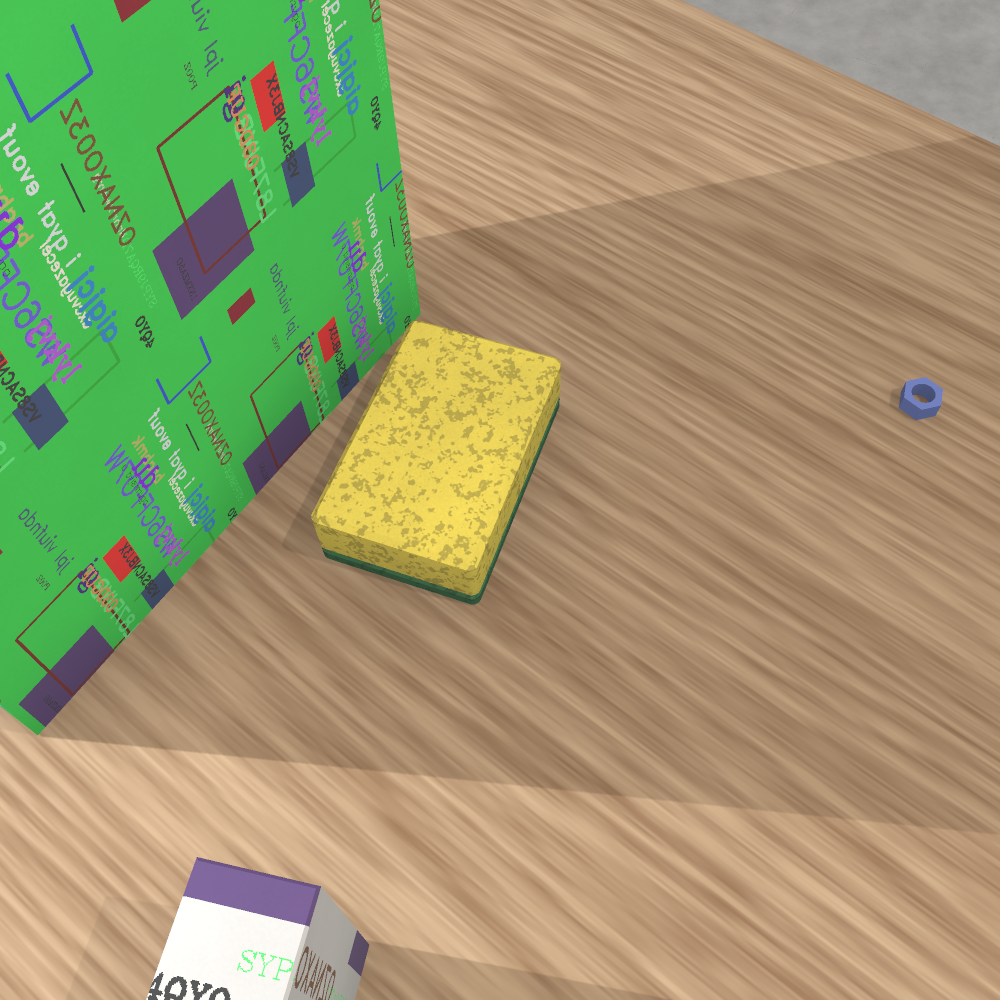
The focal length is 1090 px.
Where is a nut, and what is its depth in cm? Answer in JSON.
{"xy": [924, 391], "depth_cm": 39.1}
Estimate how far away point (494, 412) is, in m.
0.361
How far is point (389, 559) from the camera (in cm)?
34.8
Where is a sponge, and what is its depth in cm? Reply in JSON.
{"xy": [440, 461], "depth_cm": 35.2}
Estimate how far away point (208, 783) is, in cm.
32.8
